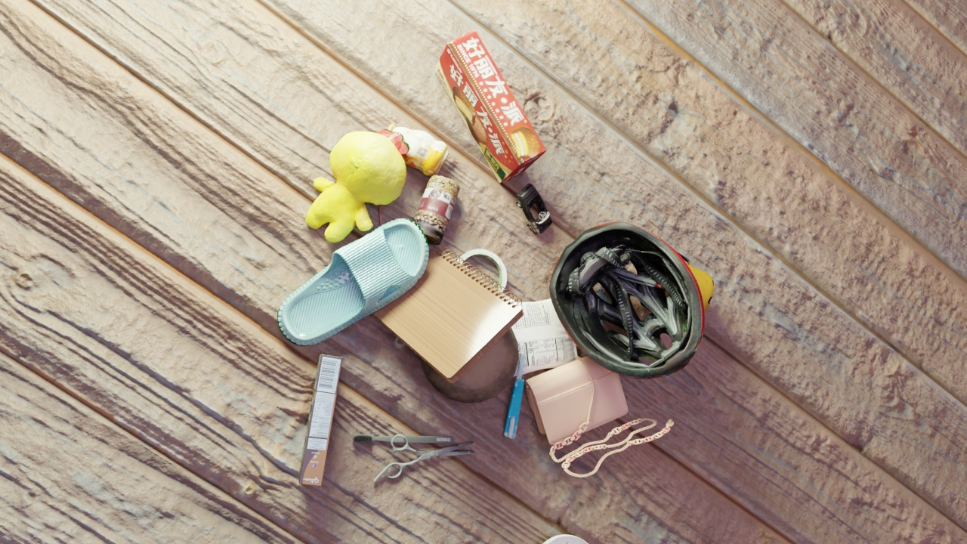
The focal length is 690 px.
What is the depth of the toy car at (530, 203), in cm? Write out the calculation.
Opposite edges: (522, 188), (545, 230)
Physical size across the line of sight ~ 8.4 cm
Size in pixels = sqrt((545 - 522)**2 + (230 - 188)**2) = 48 px
Distance from the camera = focal length * physical size / size in pixels = 690 * 8.4 / 48 = 120.8 cm
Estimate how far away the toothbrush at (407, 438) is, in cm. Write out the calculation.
Opposite edges: (353, 438), (454, 440)
Physical size across the line of sight ~ 16.5 cm
Size in pixels = sqrt((454 - 353)**2 + (440 - 438)**2) = 101 px
Distance from the camera = focal length * physical size / size in pixels = 690 * 16.5 / 101 = 112.7 cm
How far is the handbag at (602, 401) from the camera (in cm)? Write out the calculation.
Opposite edges: (569, 475), (670, 419)
Physical size across the line of sight ~ 18.8 cm
Size in pixels = sqrt((670 - 569)**2 + (475 - 419)**2) = 115 px
Distance from the camera = focal length * physical size / size in pixels = 690 * 18.8 / 115 = 112.8 cm
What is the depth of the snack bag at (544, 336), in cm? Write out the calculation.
Opposite edges: (533, 301), (550, 368)
Physical size across the line of sight ~ 12.0 cm
Size in pixels = sqrt((550 - 533)**2 + (368 - 301)**2) = 69 px
Distance from the camera = focal length * physical size / size in pixels = 690 * 12.0 / 69 = 120.0 cm
